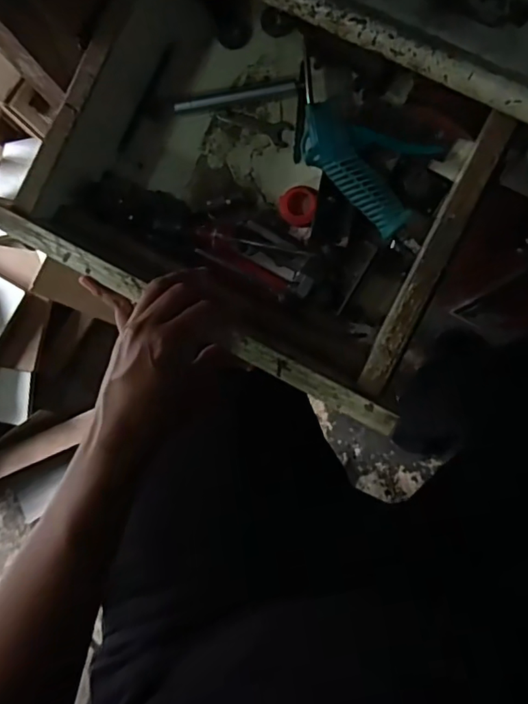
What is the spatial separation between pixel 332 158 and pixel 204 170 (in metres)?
0.133

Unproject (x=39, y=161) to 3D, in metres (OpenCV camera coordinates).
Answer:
(-0.194, -0.166, 0.466)

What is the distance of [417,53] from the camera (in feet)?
1.132

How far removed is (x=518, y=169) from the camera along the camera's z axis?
1.471 ft

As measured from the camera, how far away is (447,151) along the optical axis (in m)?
0.471

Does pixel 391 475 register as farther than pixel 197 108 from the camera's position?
Yes

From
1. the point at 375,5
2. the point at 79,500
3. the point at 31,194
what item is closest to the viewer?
the point at 375,5

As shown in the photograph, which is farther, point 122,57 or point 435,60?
point 122,57

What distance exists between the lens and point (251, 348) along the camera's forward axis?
16.98 inches

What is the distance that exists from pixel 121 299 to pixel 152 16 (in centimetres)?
27.7

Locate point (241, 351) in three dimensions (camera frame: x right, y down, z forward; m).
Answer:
(-0.017, -0.002, 0.432)

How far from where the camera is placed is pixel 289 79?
1.600ft

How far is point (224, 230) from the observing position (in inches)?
20.41

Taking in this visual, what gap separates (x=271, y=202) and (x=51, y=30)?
0.247m

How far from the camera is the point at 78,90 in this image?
1.462 feet

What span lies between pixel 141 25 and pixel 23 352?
82.2cm

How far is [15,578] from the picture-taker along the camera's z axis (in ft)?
1.280

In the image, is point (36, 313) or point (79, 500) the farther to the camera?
point (36, 313)

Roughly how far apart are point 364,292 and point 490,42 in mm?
231

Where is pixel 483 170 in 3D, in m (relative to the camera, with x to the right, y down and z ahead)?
(0.169, -0.139, 0.393)

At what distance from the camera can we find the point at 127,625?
51.8 cm

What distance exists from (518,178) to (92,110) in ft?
1.317

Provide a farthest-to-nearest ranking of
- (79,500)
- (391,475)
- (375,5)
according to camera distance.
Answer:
(391,475)
(79,500)
(375,5)
